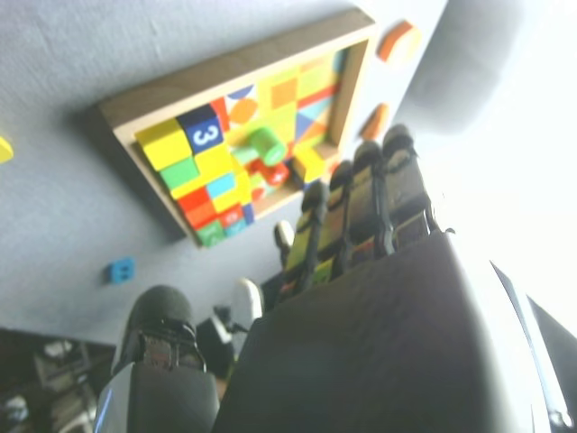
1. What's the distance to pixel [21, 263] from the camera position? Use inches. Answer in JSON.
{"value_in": 10.3}
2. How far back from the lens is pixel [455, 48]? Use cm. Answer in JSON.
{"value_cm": 40.4}
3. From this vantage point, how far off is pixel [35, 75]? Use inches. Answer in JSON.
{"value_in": 6.2}
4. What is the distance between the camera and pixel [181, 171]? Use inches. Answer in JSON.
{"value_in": 9.4}
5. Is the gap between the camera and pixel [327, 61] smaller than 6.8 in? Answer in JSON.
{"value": false}
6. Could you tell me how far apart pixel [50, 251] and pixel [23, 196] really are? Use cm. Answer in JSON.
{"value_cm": 8.0}
